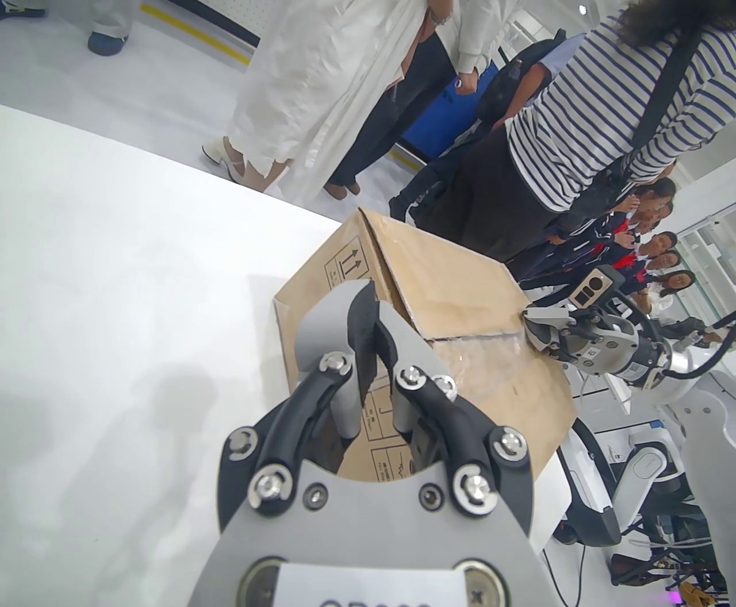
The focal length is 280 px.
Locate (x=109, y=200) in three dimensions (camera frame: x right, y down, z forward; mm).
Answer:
(-250, -97, 243)

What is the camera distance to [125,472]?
175mm

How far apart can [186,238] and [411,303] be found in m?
0.25

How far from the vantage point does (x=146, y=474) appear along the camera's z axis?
0.18 meters

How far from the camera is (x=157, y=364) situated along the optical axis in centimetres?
21.7

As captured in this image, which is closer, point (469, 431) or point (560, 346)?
point (469, 431)

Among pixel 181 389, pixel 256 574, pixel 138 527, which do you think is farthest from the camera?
pixel 181 389

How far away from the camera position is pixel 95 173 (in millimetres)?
243

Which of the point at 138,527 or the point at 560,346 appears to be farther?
the point at 560,346

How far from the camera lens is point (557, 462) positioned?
2.017 feet

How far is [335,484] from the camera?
60mm

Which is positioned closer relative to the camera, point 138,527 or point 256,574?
point 256,574

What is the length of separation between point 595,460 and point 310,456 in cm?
213.5

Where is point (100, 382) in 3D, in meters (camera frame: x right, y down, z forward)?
(-0.200, 0.057, 0.188)

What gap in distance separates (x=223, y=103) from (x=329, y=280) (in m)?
1.69

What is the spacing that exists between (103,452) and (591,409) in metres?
3.40

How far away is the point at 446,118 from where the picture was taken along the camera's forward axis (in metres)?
2.44

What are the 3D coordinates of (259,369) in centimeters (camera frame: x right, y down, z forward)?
(-11.4, 6.5, 27.1)

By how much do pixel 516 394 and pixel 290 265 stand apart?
293 mm

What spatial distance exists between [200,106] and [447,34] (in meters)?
1.14

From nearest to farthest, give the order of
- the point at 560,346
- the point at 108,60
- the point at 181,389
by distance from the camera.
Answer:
the point at 181,389 → the point at 560,346 → the point at 108,60

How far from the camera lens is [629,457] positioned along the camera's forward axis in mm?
1445

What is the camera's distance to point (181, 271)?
262mm
